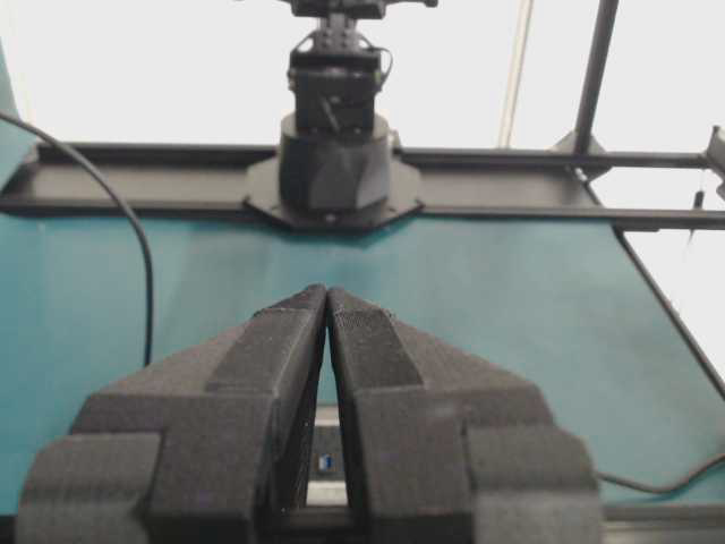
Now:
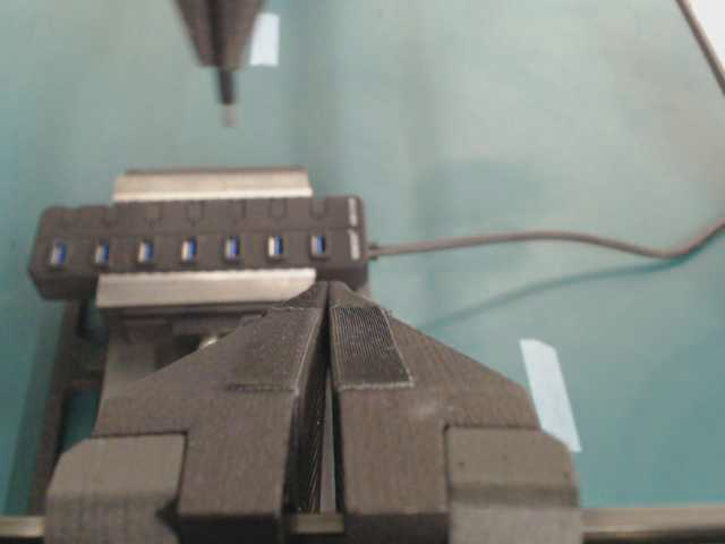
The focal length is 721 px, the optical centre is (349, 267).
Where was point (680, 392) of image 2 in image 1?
out of view
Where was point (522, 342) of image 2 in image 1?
out of view
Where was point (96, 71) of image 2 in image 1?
[189, 343]
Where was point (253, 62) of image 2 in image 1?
hidden
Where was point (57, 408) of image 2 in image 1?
out of view
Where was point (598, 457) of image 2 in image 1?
out of view
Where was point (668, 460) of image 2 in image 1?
out of view
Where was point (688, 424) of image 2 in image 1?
out of view
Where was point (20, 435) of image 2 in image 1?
out of view
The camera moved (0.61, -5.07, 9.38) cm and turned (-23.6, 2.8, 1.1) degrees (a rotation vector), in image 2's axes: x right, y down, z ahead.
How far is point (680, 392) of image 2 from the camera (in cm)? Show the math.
Same point in image 1: out of view, so can't triangulate
Depth by eye ≈ 37.7 cm
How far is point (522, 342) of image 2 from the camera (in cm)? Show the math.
Same point in image 1: out of view, so can't triangulate
Depth by eye ≈ 39.3 cm
